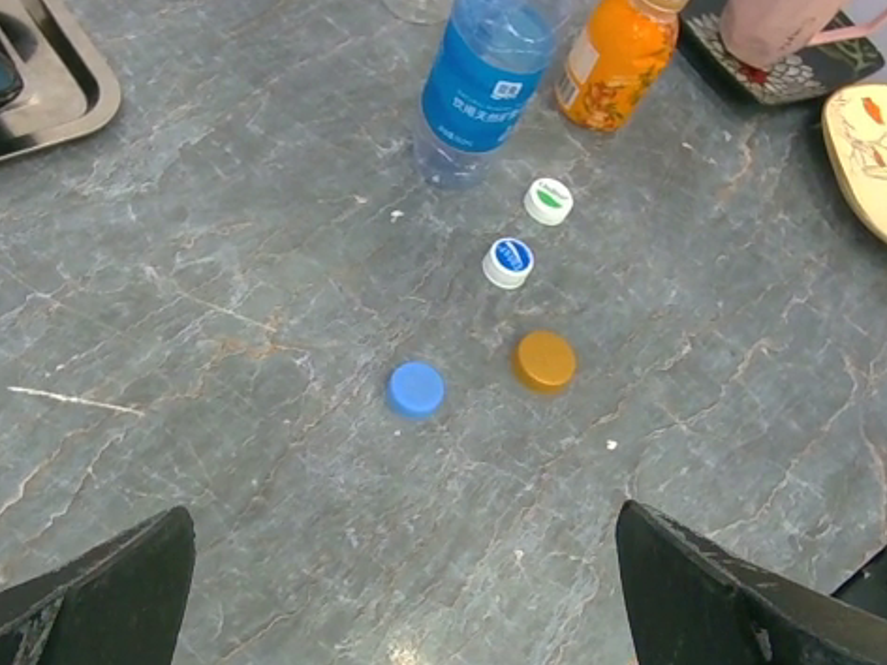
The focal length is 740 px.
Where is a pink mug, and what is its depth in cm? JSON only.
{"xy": [771, 19], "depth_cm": 58.7}
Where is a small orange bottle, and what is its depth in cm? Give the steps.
Position in the image: (621, 53)
Edges: (588, 21), (663, 68)
Span in the image = √((663 − 588)² + (68 − 21)²) = 89 px
Real span ≈ 6.2 cm
Depth = focal length × real span / span in the image = 740 × 6.2 / 89 = 51.6 cm
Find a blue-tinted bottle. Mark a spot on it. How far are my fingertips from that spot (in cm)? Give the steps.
Where the fingertips would meet: pixel (405, 522), depth ≈ 14.9 cm
Blue-tinted bottle: pixel (497, 53), depth ≈ 40.6 cm
Forward = object depth − fingertip depth = 40.6 − 14.9 = 25.7 cm
Right of the fingertips ≈ 4.8 cm
Down from the fingertips ≈ -22.8 cm
Straight-line distance = √(forward² + right² + down²) = √(25.7² + 4.8² + (-22.8)²) = 34.7 cm
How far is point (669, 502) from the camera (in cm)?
45.1
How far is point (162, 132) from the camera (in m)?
0.460
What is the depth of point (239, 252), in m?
0.441
